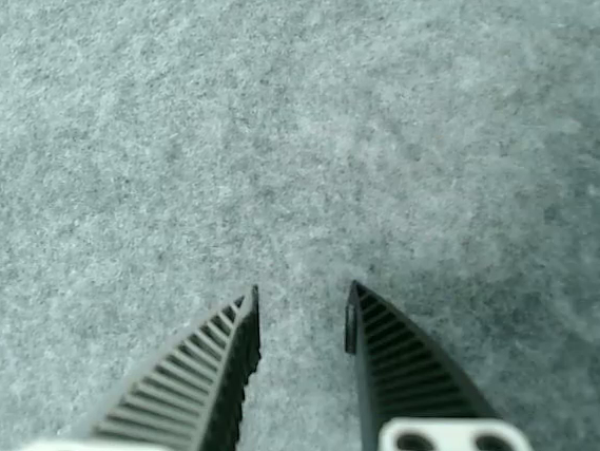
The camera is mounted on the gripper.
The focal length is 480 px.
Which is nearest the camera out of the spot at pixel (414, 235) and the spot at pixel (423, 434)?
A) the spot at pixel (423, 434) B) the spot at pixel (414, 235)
A
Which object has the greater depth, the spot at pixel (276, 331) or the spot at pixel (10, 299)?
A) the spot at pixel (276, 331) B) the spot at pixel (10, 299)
B
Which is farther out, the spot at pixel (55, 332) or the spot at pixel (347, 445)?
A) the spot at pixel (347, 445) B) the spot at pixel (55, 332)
B
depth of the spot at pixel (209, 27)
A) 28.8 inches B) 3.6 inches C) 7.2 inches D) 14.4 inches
C
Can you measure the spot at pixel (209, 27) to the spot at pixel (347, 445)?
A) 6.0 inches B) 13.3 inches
A
